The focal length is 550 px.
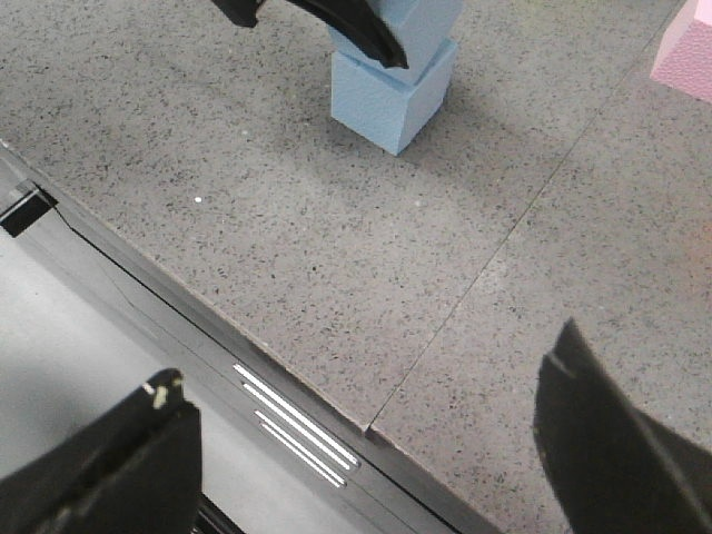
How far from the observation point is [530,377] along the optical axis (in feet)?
1.066

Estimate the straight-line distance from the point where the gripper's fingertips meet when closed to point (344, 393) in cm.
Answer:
20.2

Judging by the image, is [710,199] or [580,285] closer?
[580,285]

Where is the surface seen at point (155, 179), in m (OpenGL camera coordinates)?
(-0.132, 0.050, -0.369)

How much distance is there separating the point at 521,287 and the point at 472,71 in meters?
0.186

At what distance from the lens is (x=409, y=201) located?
0.375m

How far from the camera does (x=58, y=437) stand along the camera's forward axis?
3.456 feet

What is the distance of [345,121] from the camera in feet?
1.301

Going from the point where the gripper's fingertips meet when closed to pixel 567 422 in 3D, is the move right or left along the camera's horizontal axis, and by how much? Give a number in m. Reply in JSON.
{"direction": "right", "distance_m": 0.036}

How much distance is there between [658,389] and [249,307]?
0.814 feet

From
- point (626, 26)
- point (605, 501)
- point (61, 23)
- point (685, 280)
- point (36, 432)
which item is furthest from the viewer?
point (36, 432)

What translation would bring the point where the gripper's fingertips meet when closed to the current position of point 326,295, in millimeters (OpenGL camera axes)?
(-19, 6, -223)

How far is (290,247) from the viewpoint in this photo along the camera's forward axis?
353 mm

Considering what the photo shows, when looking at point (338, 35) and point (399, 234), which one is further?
point (399, 234)

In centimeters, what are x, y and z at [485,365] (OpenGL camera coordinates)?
(7.9, -6.6, -32.6)

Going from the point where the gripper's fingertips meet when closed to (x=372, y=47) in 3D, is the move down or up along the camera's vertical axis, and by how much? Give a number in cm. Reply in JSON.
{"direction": "up", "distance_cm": 14.3}

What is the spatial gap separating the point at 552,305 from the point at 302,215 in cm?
17.1

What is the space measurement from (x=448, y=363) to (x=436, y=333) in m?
0.019

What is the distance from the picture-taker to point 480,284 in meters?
0.350

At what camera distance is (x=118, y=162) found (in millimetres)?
373

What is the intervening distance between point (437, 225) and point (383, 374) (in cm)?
10.9

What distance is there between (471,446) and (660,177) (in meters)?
0.244

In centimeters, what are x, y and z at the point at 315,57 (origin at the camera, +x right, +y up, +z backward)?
(-2.9, 15.4, -43.0)

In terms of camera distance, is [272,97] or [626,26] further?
[626,26]

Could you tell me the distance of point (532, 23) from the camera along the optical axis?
1.523 ft

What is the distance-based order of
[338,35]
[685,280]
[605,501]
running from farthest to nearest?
[685,280]
[338,35]
[605,501]

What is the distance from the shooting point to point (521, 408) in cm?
31.6
